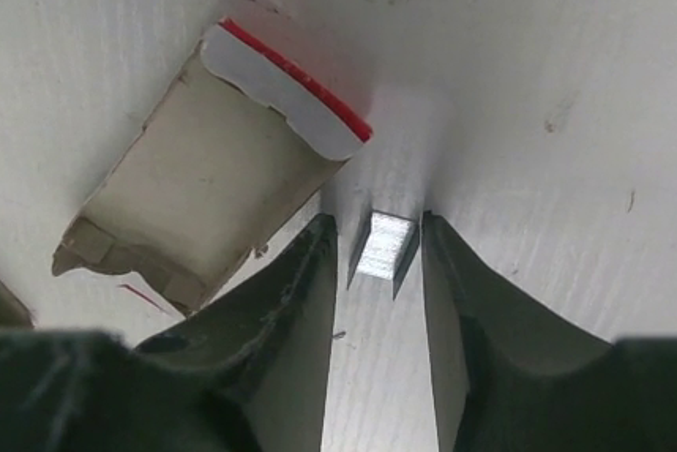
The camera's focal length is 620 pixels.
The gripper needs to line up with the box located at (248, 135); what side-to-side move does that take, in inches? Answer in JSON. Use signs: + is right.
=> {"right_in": -1.1}
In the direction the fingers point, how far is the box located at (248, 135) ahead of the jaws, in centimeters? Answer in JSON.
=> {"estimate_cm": 0.9}
